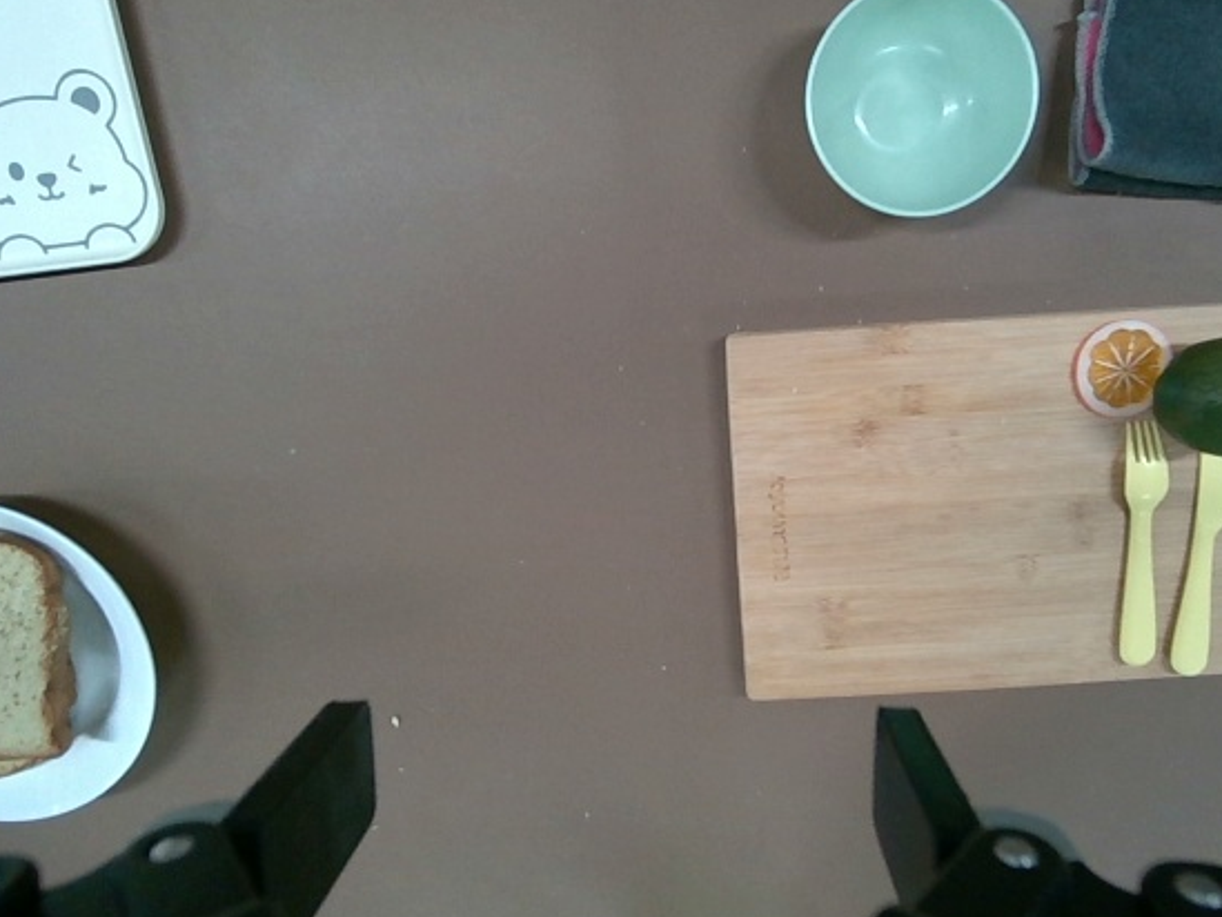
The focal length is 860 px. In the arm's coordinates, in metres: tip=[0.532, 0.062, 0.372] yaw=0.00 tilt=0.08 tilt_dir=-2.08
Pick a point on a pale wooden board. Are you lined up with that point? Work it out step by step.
Pale wooden board: pixel (929, 488)
Going straight down, the gripper lands at: (687, 403)
Gap right in the picture ~ 0.147 m
Gap up in the picture ~ -0.051 m
Picture right, in the arm's axes = (cos(yaw), sin(yaw)) = (cos(0.00), sin(0.00)) = (1.000, 0.000)
Picture up, in the arm's axes = (-sin(yaw), cos(yaw)) = (0.000, 1.000)
Move = gap right * picture right + gap up * picture up = 0.147 * (1.000, 0.000) + (-0.051) * (0.000, 1.000) = (0.147, -0.051) m
Goal = tip + move = (0.532, 0.062) + (0.147, -0.051) = (0.679, 0.011) m
Length of the move = sqrt(0.147**2 + (-0.051)**2) = 0.156 m
Lined up (within 0.02 m)? 0.156 >= 0.02, so no
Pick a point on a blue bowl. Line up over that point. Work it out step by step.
Blue bowl: pixel (922, 79)
Going straight down, the gripper lands at: (687, 403)
Gap right in the picture ~ 0.133 m
Gap up in the picture ~ 0.184 m
Picture right, in the arm's axes = (cos(yaw), sin(yaw)) = (cos(0.00), sin(0.00)) = (1.000, 0.000)
Picture up, in the arm's axes = (-sin(yaw), cos(yaw)) = (0.000, 1.000)
Move = gap right * picture right + gap up * picture up = 0.133 * (1.000, 0.000) + 0.184 * (0.000, 1.000) = (0.133, 0.184) m
Goal = tip + move = (0.532, 0.062) + (0.133, 0.184) = (0.665, 0.246) m
Length of the move = sqrt(0.133**2 + 0.184**2) = 0.227 m
Lined up already (within 0.02 m)? 0.227 >= 0.02, so no
